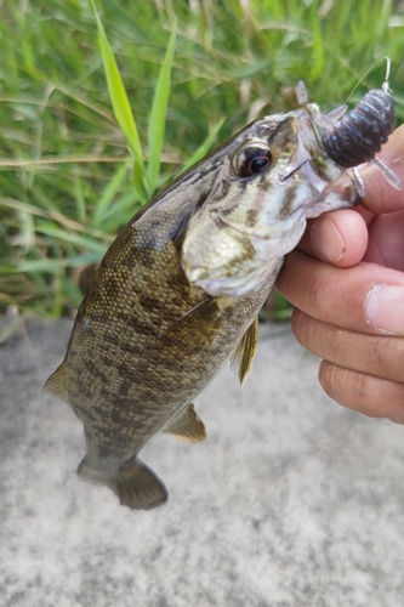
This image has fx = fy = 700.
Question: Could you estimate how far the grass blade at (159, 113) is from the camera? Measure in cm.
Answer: ~37.6 centimetres

